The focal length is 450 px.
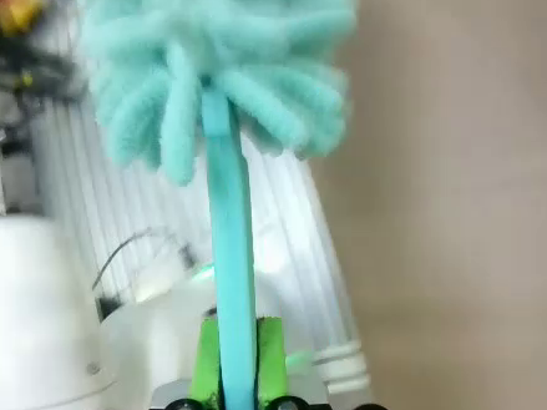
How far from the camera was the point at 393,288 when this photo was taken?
393mm

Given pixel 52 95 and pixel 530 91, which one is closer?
pixel 530 91

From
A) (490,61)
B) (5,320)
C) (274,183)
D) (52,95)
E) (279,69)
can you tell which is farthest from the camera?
(52,95)

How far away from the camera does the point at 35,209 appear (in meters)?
0.728

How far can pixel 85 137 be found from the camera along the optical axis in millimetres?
714

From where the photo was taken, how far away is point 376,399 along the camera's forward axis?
0.390 metres

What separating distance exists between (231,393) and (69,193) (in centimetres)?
70.0

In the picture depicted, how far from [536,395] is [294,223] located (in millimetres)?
350

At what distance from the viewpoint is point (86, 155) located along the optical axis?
711 millimetres

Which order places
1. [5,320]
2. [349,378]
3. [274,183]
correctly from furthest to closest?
[274,183]
[349,378]
[5,320]

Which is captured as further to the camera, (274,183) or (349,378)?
(274,183)

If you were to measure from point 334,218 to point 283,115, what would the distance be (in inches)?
12.89

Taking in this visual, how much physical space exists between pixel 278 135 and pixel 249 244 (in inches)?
1.13

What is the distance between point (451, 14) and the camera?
38.9 cm

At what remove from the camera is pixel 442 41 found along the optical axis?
39.1cm

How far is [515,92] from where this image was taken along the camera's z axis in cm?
36.3

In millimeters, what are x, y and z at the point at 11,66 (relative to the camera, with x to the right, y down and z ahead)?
(-519, -287, 775)

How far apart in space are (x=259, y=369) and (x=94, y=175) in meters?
0.662

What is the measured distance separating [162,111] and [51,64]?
0.559 m

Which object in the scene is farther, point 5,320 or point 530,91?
point 530,91

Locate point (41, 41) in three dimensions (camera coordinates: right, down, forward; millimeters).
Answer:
(-451, -331, 775)

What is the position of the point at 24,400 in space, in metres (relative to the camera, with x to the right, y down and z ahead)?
(-0.146, 0.116, 0.221)

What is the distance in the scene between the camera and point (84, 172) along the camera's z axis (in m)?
0.711
